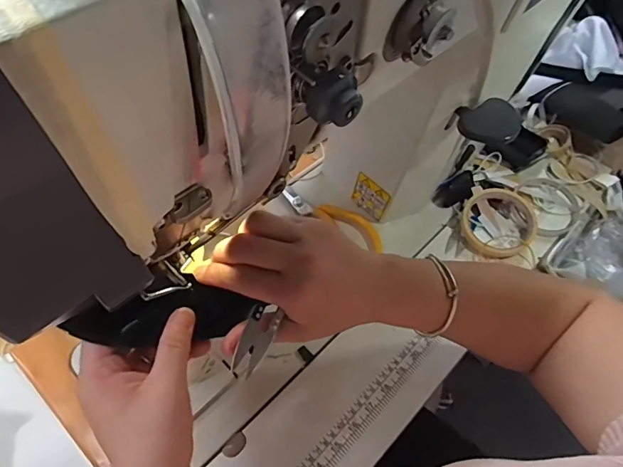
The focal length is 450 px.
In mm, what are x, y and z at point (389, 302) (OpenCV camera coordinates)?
(58, 51, 337)

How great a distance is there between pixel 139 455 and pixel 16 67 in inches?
9.13

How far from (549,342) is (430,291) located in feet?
0.34

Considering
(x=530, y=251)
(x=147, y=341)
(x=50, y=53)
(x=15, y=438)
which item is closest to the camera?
(x=50, y=53)

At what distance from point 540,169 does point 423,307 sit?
40.0 centimetres

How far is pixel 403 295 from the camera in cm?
34.1

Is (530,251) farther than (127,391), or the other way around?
(530,251)

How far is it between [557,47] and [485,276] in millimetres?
485

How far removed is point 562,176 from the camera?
610 mm

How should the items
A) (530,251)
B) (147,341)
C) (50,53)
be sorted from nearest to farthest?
(50,53)
(147,341)
(530,251)

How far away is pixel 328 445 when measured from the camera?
433 mm

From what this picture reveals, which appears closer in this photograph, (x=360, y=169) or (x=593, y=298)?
(x=593, y=298)

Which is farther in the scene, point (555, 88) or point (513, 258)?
point (555, 88)

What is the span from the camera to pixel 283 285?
0.29 metres

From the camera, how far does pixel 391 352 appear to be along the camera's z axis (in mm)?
488

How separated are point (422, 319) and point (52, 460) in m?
0.37

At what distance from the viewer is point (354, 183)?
56.6 cm

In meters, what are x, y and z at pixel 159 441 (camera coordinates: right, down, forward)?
(-0.090, 0.124, 0.268)

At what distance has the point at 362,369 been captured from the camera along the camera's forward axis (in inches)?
18.79

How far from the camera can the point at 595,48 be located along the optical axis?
62.1 cm

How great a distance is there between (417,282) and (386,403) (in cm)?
17.4

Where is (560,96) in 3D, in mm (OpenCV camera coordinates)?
(349, -192, 631)

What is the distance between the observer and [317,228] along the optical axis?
0.31 m
